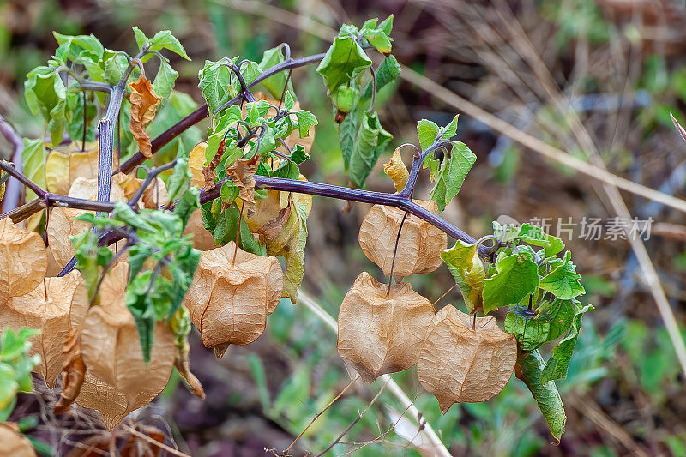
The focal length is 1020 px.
Please compute the straight-line distance between the green leaf @ x=541, y=390 and the papery lantern husk @ x=121, y=354.
roughly 13.1 cm
Compute the norm of the vector from the twig @ x=385, y=378 to the thin dry stick @ x=320, y=414.
roughly 6.6 cm
Relative to the camera, is the papery lantern husk @ x=121, y=354 nearer than the twig @ x=385, y=378?
yep
Checking: how far is the green leaf @ x=541, y=390 from my camera right now?
roughly 32.3 cm
What distance is the thin dry stick @ x=320, y=414 from the camera at?
roughly 37.0 cm
Quick one: depth of the surface at x=216, y=183?
roughly 32.6 cm
What is the distance between the camera and the surface at x=474, y=289?
roughly 31.3 cm
